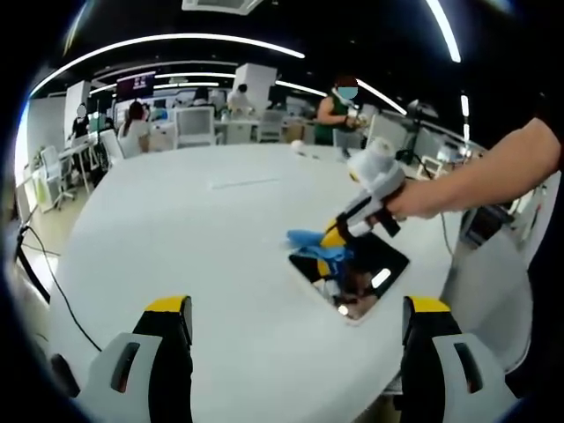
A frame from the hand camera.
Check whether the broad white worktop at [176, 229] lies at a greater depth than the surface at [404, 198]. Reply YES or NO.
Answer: YES.
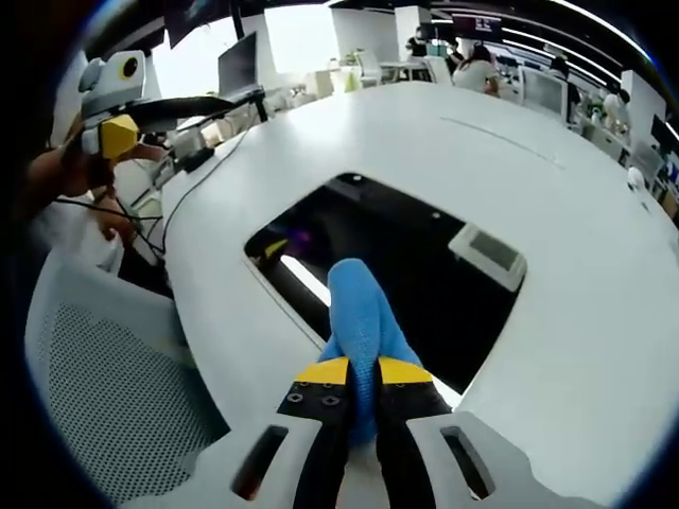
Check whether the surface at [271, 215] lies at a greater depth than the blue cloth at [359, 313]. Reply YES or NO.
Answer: YES.
